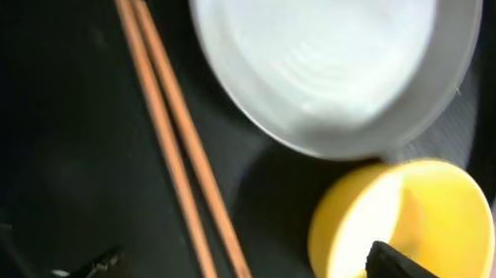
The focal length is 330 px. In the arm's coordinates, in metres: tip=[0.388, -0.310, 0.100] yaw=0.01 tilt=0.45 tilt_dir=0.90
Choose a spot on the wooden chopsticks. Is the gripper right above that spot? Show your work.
Wooden chopsticks: at (179, 168)
Spot straight below the gripper: (201, 185)
Gap right in the image ~ -0.013 m
Gap up in the image ~ 0.011 m
Image right, in the arm's axes = (cos(yaw), sin(yaw)) = (cos(0.01), sin(0.01)) = (1.000, 0.010)
Image up, in the arm's axes = (-sin(yaw), cos(yaw)) = (-0.010, 1.000)
Move = gap right * image right + gap up * image up = -0.013 * (1.000, 0.010) + 0.011 * (-0.010, 1.000) = (-0.013, 0.011) m
Goal = tip + move = (0.388, -0.310) + (-0.013, 0.011) = (0.375, -0.299) m
Distance to move = sqrt((-0.013)**2 + 0.011**2) = 0.017 m
Lined up (within 0.02 m)? 0.017 < 0.02, so yes
